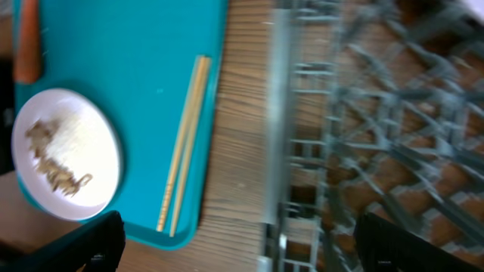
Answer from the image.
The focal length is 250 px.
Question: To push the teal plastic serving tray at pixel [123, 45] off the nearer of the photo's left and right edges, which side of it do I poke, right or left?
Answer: Right

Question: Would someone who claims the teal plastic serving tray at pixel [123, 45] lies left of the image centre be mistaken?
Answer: No

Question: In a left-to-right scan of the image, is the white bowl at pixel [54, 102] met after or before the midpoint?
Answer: Before

